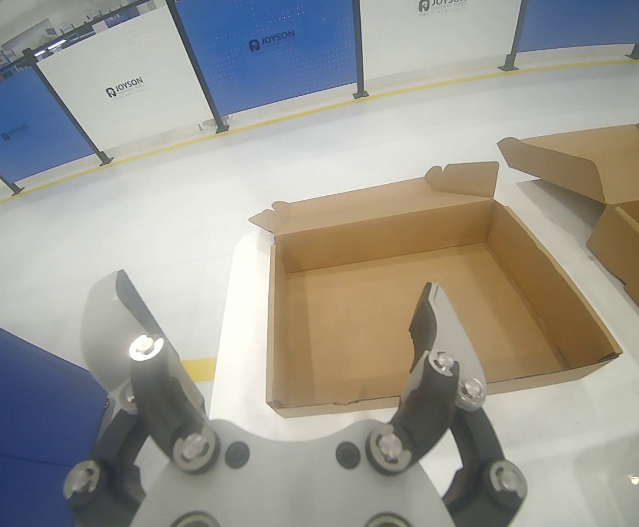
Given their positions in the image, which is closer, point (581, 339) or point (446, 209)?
point (581, 339)

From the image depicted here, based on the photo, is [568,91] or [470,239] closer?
[470,239]

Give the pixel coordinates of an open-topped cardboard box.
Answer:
[531,374]

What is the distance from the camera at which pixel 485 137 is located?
1.911 metres

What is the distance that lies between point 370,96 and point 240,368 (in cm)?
307.8

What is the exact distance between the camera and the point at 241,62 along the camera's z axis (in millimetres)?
2435

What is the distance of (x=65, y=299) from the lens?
1.508 meters

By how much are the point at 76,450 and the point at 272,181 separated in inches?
72.42

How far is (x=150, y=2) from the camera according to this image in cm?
198.9

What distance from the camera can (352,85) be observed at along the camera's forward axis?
8.955 feet

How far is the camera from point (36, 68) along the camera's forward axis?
2074 millimetres

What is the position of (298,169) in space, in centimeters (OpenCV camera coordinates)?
(-16.0, -71.9, 202.8)

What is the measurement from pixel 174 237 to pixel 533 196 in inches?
74.22

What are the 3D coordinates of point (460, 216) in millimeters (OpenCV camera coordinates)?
(198, -66, 384)

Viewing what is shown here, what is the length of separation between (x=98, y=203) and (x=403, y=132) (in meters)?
2.789

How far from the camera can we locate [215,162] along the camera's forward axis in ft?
7.779

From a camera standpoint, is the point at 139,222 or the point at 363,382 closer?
the point at 363,382

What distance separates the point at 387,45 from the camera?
248.2 cm
